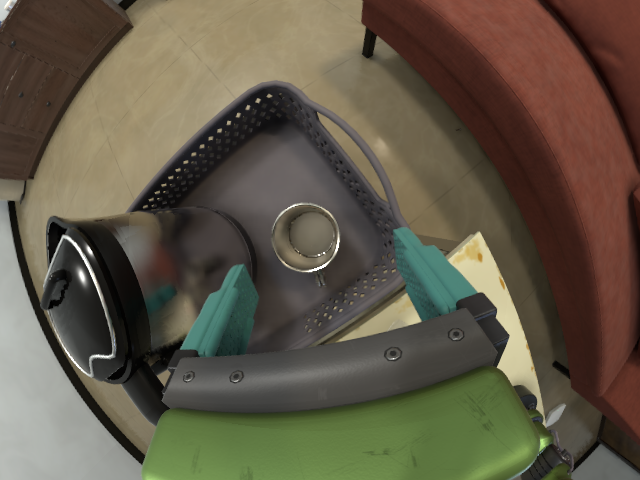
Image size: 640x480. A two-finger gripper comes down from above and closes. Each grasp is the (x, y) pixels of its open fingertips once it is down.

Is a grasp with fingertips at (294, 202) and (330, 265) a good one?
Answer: Yes

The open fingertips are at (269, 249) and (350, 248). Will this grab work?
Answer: Yes

